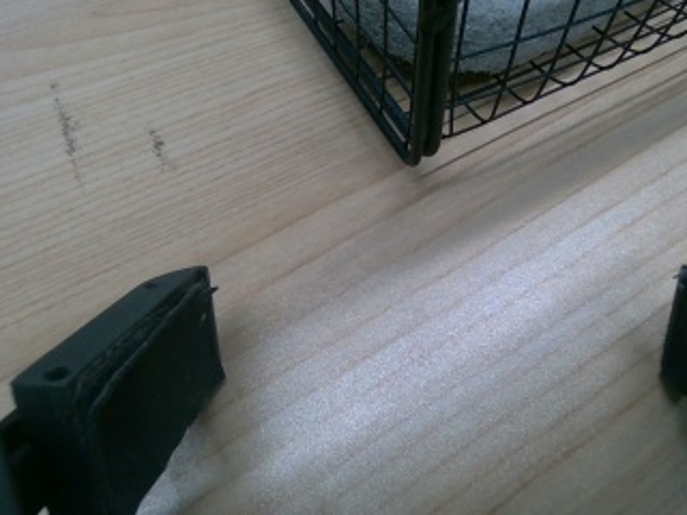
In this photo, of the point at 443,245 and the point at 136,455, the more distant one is the point at 443,245.
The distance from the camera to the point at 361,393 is 9.6cm.
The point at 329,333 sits 10.3cm from the camera.
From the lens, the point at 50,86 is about 14.6cm away.
